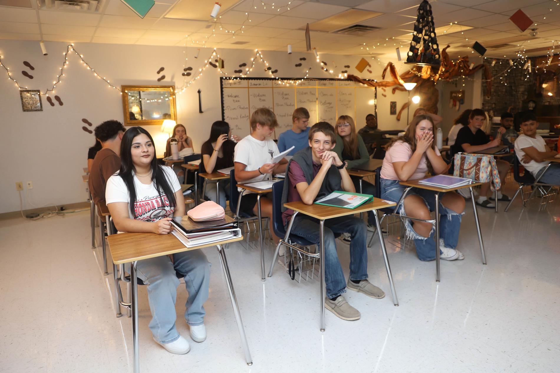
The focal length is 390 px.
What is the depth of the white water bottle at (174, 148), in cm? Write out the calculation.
Opposite edges: (173, 137), (175, 160)
Physical size ≈ 29.7 cm
Size in the image = √((175 − 173)² + (160 − 137)²) = 23 px
Distance from the camera = focal length × physical size / size in the image = 390 × 29.7 / 23 = 503.6 cm
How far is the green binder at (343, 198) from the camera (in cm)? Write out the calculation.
Opposite edges: (314, 203), (373, 197)
Physical size ≈ 36.1 cm
Size in the image = √((373 − 314)² + (203 − 197)²) = 59 px
Distance from the camera = focal length × physical size / size in the image = 390 × 36.1 / 59 = 238.6 cm
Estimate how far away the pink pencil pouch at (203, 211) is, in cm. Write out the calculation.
Opposite edges: (187, 213), (224, 210)
Physical size ≈ 17.6 cm
Size in the image = √((224 − 187)² + (213 − 210)²) = 37 px
Distance from the camera = focal length × physical size / size in the image = 390 × 17.6 / 37 = 185.5 cm
